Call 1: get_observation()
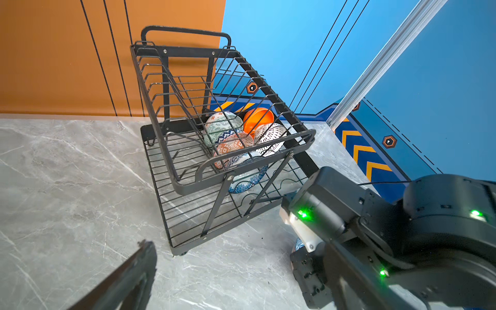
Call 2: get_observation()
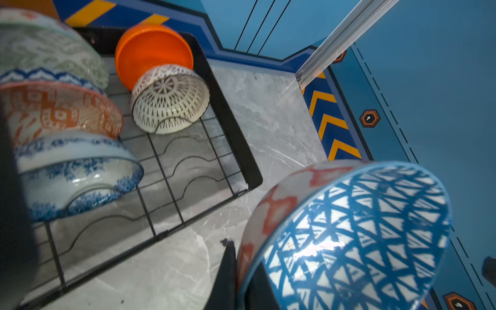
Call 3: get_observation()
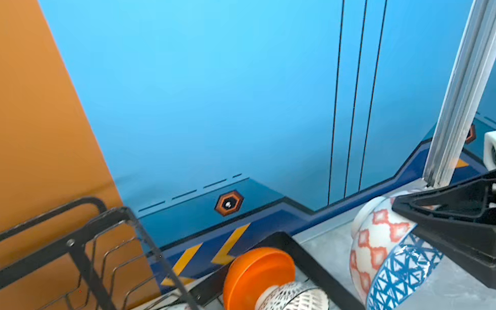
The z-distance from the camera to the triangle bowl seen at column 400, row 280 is 0.25 m.
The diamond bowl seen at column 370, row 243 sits 0.25 m from the camera.
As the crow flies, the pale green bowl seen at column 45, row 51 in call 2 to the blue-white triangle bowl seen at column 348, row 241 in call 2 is 0.32 m.
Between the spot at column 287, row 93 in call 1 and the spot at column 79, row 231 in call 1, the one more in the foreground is the spot at column 79, row 231 in call 1.
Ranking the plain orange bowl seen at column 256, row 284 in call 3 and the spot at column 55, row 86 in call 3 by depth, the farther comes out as the plain orange bowl seen at column 256, row 284 in call 3.
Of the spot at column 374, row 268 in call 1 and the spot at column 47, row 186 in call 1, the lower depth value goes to the spot at column 374, row 268 in call 1.
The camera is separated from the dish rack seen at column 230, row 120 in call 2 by 0.30 m.
